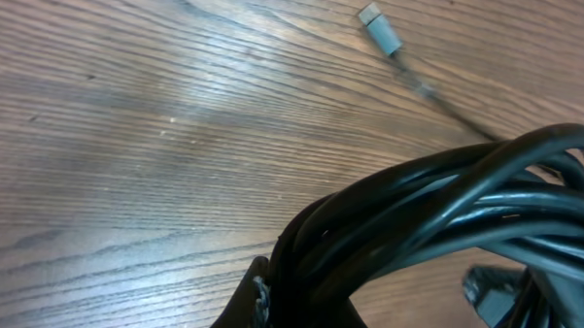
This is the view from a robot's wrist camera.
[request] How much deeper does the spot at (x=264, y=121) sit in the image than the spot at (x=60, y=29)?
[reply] about 5.4 centimeters
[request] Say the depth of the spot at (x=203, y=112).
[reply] about 21.7 centimeters
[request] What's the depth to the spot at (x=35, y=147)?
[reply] about 18.8 centimeters
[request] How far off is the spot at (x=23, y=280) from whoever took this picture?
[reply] about 20.3 centimeters
